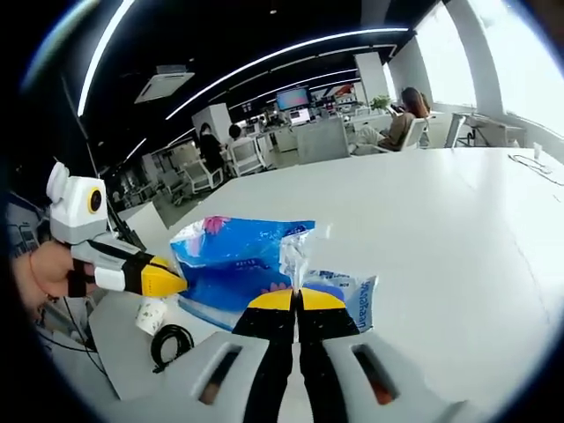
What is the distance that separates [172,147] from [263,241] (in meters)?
6.268

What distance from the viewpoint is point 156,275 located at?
127 mm

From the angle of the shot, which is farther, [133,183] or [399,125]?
[133,183]

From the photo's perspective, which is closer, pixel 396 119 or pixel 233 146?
pixel 396 119

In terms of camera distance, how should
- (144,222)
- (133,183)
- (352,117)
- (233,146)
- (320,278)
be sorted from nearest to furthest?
(320,278)
(144,222)
(233,146)
(352,117)
(133,183)

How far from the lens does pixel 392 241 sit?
0.335m

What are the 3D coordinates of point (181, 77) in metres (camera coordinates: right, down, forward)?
(-1.923, -2.272, 2.257)

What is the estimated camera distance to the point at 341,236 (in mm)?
403

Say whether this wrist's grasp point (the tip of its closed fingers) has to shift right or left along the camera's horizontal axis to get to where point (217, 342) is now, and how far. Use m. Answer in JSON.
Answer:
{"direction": "left", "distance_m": 0.038}

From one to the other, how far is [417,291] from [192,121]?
647.4 cm

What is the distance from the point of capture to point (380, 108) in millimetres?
2816

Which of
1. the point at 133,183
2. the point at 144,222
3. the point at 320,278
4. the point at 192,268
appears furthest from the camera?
the point at 133,183

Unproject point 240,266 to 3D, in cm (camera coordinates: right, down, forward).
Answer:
(-3.9, 4.7, 13.4)

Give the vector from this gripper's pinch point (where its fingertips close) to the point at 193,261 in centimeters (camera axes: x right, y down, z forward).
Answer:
(-10.0, -0.5, 2.0)

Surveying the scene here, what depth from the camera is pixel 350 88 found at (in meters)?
4.878

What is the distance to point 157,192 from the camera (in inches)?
179.06

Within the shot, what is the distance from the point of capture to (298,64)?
438.6 centimetres

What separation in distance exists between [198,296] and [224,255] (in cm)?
5.0

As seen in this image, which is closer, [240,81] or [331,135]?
[331,135]

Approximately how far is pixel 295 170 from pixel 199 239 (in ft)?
2.718

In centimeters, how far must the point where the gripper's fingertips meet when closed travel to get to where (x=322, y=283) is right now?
18.8

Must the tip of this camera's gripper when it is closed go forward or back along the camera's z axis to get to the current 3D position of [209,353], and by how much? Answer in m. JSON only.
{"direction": "back", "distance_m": 0.084}

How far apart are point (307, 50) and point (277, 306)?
213.17 inches

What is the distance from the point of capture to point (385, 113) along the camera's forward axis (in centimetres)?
280.4

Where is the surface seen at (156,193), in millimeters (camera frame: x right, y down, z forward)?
(-4118, -381, 4593)

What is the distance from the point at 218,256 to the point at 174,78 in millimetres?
3588

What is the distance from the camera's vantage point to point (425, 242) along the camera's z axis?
296mm
